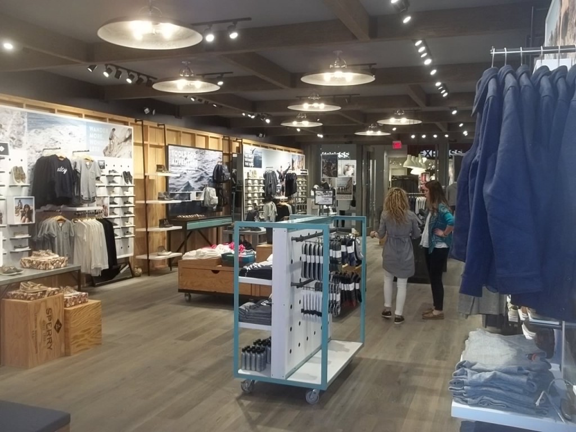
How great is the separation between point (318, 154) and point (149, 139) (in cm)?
907

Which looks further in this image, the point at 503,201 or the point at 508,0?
the point at 508,0

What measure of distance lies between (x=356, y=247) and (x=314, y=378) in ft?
3.92

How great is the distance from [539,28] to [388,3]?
4.49ft

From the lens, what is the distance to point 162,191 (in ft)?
33.7

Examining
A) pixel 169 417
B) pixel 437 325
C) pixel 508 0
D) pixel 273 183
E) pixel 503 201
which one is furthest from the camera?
pixel 273 183

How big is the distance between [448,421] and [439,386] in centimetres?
65

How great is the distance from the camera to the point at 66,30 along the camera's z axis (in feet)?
19.7

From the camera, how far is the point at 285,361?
3977mm

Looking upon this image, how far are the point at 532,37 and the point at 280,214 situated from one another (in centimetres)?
1118

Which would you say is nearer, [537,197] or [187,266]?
[537,197]

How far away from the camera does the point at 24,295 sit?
15.5 ft

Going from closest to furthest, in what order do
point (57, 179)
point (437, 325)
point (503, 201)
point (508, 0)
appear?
point (503, 201) → point (508, 0) → point (437, 325) → point (57, 179)

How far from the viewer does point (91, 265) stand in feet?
25.8

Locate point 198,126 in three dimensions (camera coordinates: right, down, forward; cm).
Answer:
(-203, -203, 1202)

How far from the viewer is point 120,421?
11.9ft

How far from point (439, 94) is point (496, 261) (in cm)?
934

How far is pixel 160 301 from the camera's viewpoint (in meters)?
7.37

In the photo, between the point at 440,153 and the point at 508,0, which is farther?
the point at 440,153

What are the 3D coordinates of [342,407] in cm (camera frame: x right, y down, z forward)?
(40, 139, 387)

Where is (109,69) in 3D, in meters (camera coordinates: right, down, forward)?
(-2.29, -1.88, 6.81)

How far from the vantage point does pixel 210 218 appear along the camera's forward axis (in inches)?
448

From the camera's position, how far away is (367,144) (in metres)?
17.6
